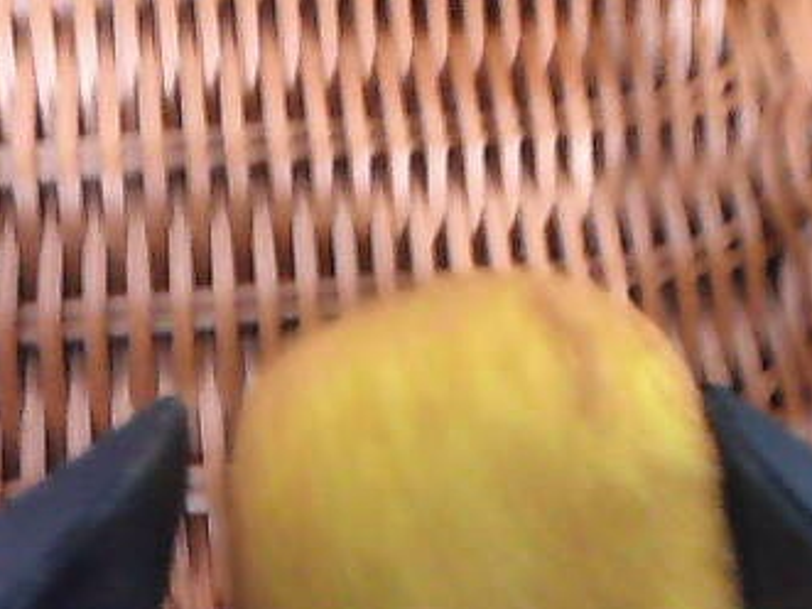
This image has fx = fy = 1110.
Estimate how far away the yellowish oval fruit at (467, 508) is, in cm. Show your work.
Actual span ≈ 4.5 cm
Edge pixels: (231, 508), (720, 508)
Span in the image = 720 - 231 = 489 px
Depth = focal length · actual span / span in the image = 1110 · 4.5 / 489 = 10.2 cm
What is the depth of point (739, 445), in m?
0.107
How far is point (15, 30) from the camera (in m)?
0.150
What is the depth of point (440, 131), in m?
0.157
